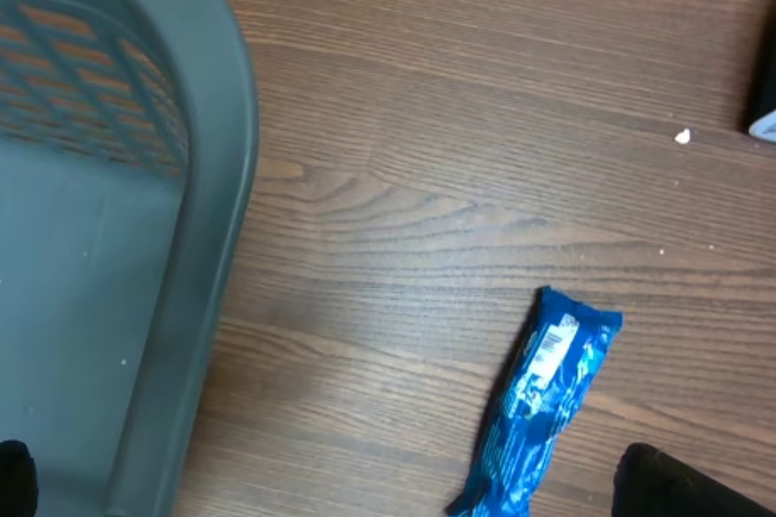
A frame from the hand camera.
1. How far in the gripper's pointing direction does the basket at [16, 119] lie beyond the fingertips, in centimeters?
Approx. 28.7 cm.
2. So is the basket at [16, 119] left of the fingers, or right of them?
Pretty sure it's left.
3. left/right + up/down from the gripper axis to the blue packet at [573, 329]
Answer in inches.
Shift 7.1 in right and 5.1 in down.
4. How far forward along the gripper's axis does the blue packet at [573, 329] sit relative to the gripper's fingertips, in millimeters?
That'd be 260 mm.
